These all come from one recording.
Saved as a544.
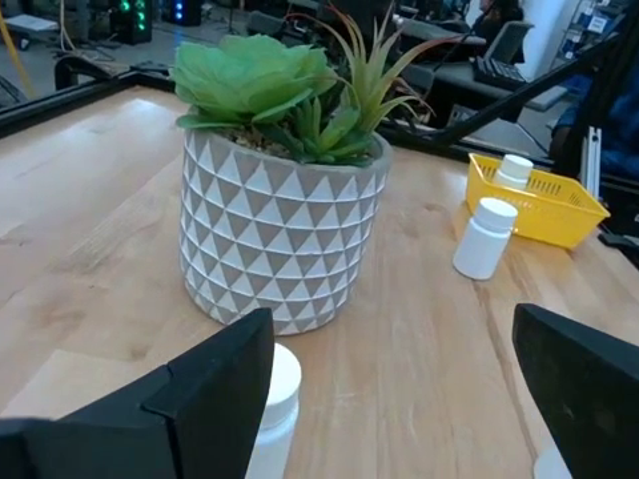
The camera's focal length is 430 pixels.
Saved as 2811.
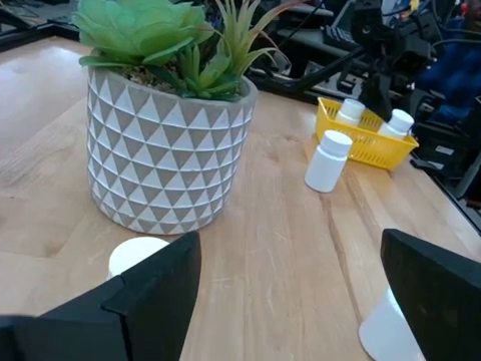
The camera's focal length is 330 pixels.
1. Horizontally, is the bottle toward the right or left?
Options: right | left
right
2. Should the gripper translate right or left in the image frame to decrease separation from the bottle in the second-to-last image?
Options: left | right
right
